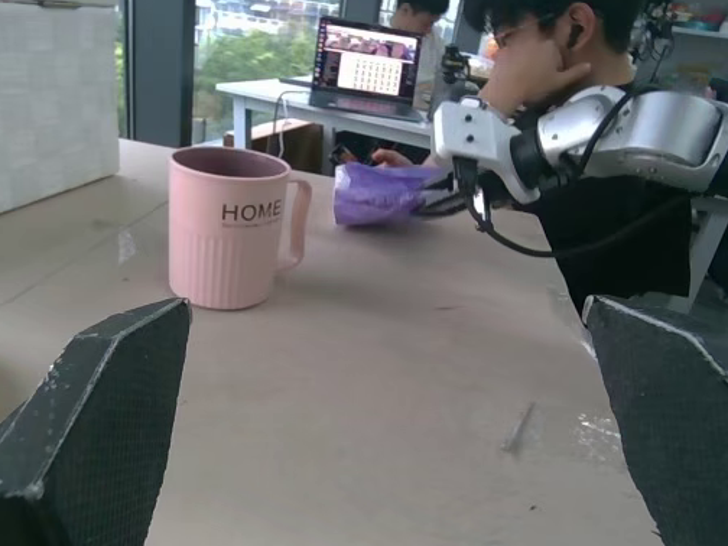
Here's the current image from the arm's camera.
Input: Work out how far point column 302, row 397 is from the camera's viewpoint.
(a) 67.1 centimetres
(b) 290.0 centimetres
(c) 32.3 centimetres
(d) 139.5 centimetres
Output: (c)
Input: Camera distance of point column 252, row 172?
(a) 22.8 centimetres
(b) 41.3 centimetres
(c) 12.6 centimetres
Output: (b)
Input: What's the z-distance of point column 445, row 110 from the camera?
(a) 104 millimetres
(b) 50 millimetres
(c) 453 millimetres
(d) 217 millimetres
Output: (c)
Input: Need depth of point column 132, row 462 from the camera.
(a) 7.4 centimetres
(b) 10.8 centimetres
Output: (a)
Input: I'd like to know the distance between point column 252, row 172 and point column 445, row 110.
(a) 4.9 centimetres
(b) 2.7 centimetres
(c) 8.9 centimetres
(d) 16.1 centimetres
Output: (d)
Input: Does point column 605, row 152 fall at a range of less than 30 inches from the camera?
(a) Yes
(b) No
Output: (a)
